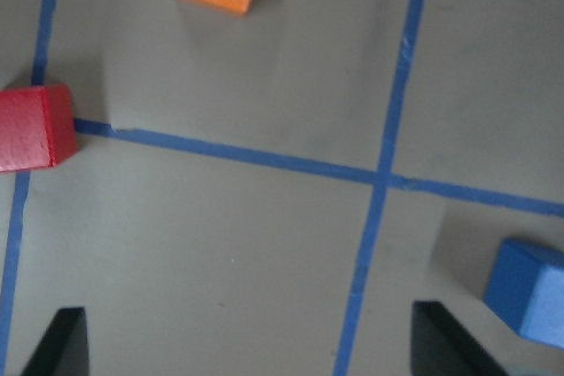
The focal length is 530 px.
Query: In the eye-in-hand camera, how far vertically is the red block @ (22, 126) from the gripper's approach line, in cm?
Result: 3.8 cm up.
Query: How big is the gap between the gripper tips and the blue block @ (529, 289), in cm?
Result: 26.2 cm.
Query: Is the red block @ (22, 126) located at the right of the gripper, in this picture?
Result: No.
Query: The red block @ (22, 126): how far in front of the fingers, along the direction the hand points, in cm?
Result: 16.7 cm.
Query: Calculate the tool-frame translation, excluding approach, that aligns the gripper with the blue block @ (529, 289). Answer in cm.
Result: 19.0 cm right, 6.5 cm down.
